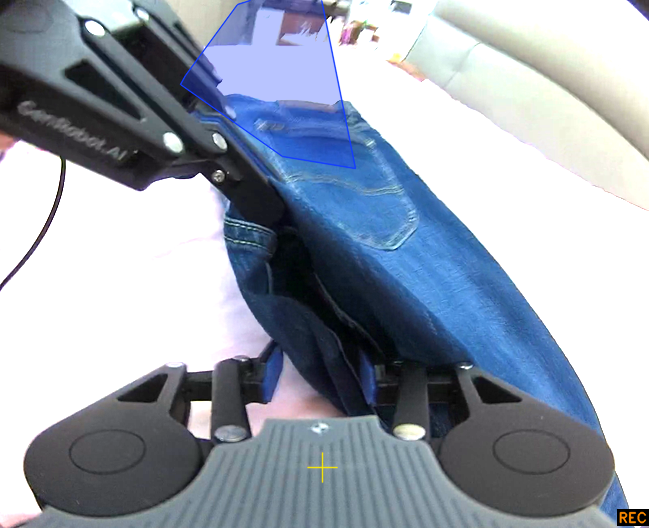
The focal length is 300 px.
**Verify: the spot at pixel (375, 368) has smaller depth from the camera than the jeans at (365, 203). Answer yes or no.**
Yes

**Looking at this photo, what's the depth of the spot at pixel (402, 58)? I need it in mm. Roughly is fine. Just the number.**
1135

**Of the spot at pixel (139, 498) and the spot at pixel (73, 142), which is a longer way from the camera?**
spot at pixel (73, 142)

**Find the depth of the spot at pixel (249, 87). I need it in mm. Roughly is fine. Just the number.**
479

